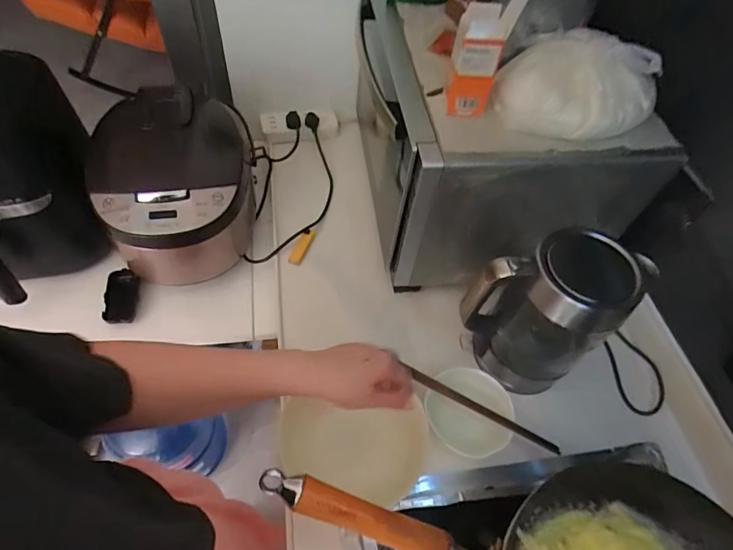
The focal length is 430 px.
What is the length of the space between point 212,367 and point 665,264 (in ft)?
2.111

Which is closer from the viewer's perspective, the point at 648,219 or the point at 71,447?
the point at 71,447

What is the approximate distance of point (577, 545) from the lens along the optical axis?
0.471m

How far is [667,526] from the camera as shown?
0.483 metres

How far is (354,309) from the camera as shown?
31.49 inches

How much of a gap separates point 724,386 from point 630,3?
591 millimetres

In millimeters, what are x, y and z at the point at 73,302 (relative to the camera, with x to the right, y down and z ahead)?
(-494, 47, 703)

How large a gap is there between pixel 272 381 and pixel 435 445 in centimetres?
28.9

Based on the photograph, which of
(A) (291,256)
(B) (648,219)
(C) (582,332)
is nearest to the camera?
(C) (582,332)

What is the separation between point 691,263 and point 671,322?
0.300 ft

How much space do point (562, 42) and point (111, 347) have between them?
23.97 inches

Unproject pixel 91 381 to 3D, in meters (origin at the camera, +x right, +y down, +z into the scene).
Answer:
(-0.213, 0.082, 0.322)

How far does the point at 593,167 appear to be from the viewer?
1.819 feet

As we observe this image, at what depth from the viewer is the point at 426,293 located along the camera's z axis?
75.6cm

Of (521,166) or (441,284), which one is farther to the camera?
(441,284)

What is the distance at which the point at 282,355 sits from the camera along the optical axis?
419 mm

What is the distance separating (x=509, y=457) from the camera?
611mm

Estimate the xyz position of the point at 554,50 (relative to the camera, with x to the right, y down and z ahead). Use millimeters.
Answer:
(228, -273, 541)

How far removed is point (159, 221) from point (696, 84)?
0.912 m

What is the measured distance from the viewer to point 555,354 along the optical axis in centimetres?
56.7

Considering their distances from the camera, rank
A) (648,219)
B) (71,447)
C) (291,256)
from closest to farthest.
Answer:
(71,447), (648,219), (291,256)

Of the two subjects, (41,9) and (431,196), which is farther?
(41,9)

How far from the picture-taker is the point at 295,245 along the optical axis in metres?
0.779
